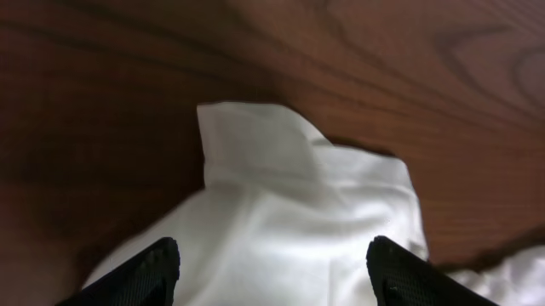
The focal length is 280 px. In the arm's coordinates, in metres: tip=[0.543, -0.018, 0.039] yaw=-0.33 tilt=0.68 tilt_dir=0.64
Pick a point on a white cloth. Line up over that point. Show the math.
White cloth: at (273, 232)
Spot straight below the gripper: (237, 231)
Offset right in the picture ≈ 0.019 m
Offset up in the picture ≈ -0.002 m
Picture right, in the arm's axes = (cos(yaw), sin(yaw)) = (cos(-0.33), sin(-0.33)) = (0.946, -0.324)
Picture up, in the arm's axes = (-sin(yaw), cos(yaw)) = (0.324, 0.946)
Move = offset right × picture right + offset up × picture up = 0.019 × (0.946, -0.324) + (-0.002) × (0.324, 0.946) = (0.017, -0.008) m
Target = tip + move = (0.543, -0.018) + (0.017, -0.008) = (0.560, -0.026) m
Distance to move = √(0.017² + (-0.008)²) = 0.019 m
Lined up before the move (within 0.02 m)? 0.019 < 0.02, so yes
